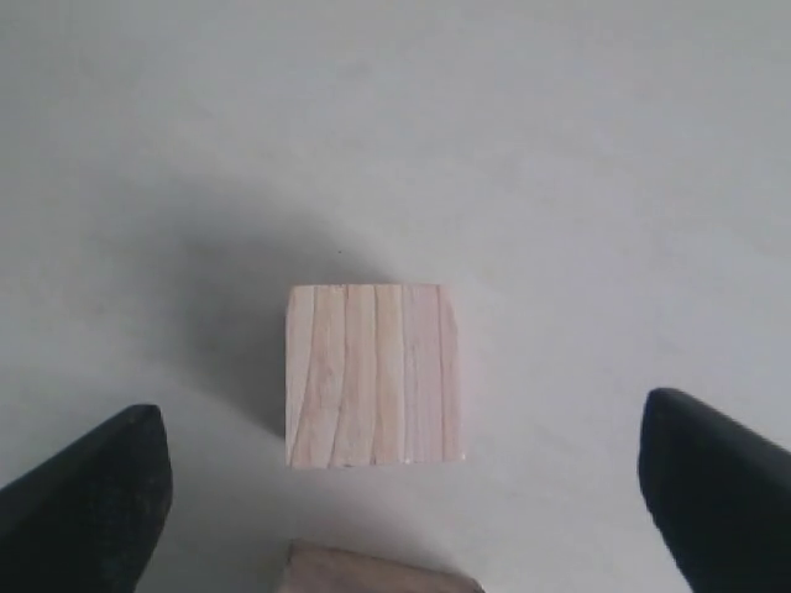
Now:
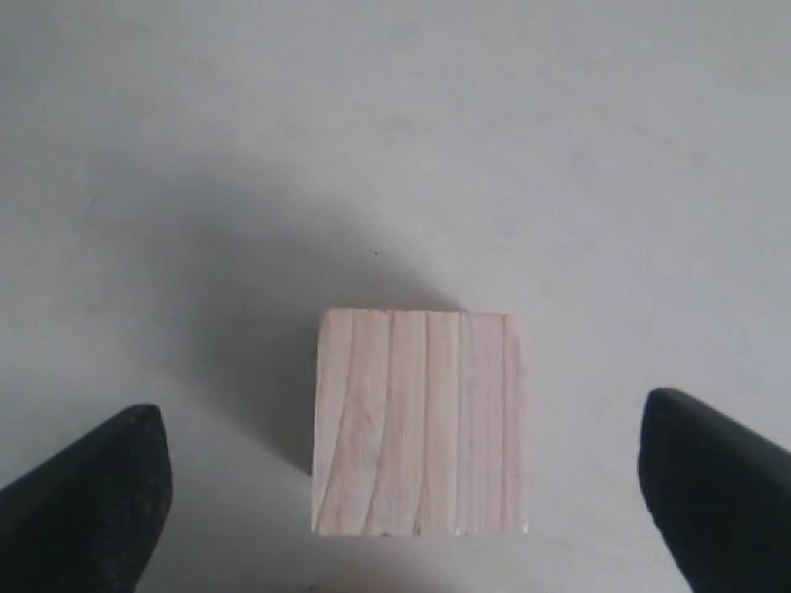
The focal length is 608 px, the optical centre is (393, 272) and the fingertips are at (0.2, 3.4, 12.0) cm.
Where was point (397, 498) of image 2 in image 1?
[356, 435]
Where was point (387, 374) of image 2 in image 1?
[344, 336]
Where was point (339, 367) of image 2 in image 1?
[304, 333]
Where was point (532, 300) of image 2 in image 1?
[474, 285]
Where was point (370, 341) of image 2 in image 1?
[329, 311]
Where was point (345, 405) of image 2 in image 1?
[310, 363]
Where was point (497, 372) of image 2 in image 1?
[434, 330]
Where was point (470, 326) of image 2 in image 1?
[410, 295]
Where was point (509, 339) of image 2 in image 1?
[443, 303]
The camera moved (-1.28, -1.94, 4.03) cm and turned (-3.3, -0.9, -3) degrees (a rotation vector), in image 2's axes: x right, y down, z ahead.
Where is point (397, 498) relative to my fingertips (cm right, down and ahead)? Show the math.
Same point in image 1: (356, 435)
Lens distortion: small
Corrected for the turn = (356, 435) rotated by (3.3, 0.9, 3) degrees = (359, 396)
Disparity in y = 396 - 498 = -102 px
Pixels from centre = 396 - 272 = 124 px
Depth = (focal length * move down - pixels from centre * move ahead) / disparity = (608 * (-1.94) - 124 * 4.03) / (-102) = (-1179.52 - 499.72) / (-102) = -1679.24 / (-102) = 16.5 cm
Right of the camera = (x - centre x) * depth / focal length = (397 - 393) * 16.5 / 608 = 0.1 cm
Down from the camera = (y - centre y) * depth / focal length = (498 - 272) * 16.5 / 608 = 6.1 cm
Offset = (right, down, depth) - fingertips = (0.1, 6.1, 16.5) - (0.2, 3.4, 12.0) = (-0.1, 2.7, 4.5) cm
Between the fingers? no
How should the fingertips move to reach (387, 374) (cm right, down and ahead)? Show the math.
Same point in image 1: (344, 336)
Lens distortion: small
Corrected for the turn = (344, 336) rotated by (3.3, 0.9, 3) degrees = (351, 298)
Disparity in y = 298 - 374 = -76 px
Pixels from centre = 298 - 272 = 26 px
Depth = (focal length * move down - pixels from centre * move ahead) / disparity = (608 * (-1.94) - 26 * 4.03) / (-76) = (-1179.52 - 104.78) / (-76) = -1284.3 / (-76) = 16.9 cm
Right of the camera = (x - centre x) * depth / focal length = (387 - 393) * 16.9 / 608 = -0.2 cm
Down from the camera = (y - centre y) * depth / focal length = (374 - 272) * 16.9 / 608 = 2.8 cm
Offset = (right, down, depth) - fingertips = (-0.2, 2.8, 16.9) - (0.2, 3.4, 12.0) = (-0.4, -0.6, 4.9) cm
Between the fingers? no
